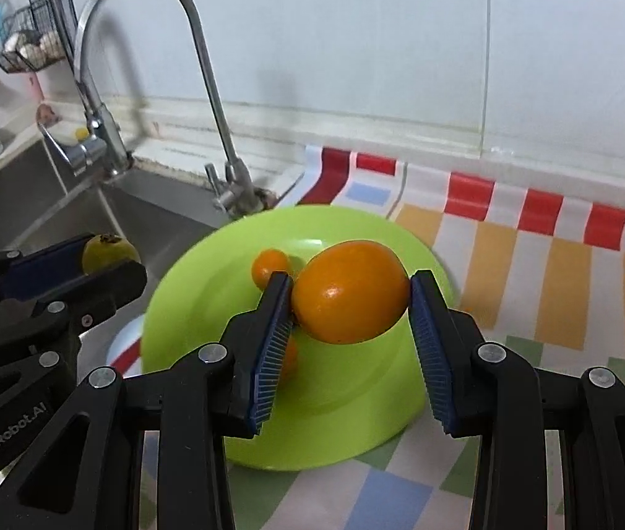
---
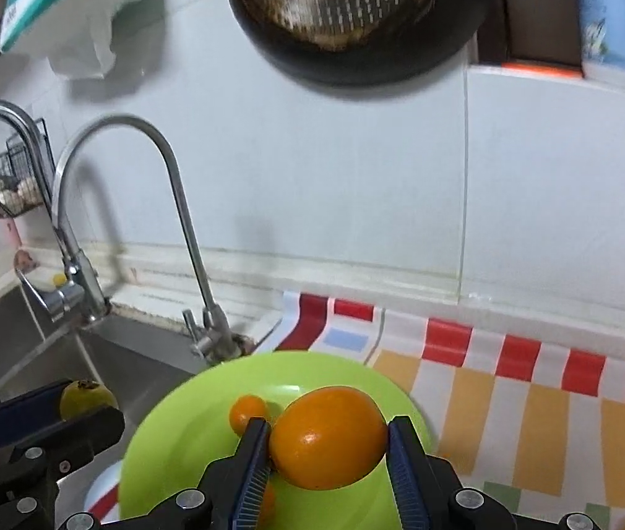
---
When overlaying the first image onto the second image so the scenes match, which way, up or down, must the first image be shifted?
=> down
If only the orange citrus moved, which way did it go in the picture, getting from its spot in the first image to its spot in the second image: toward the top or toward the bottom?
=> toward the bottom
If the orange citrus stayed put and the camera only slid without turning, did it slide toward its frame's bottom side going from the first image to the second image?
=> no
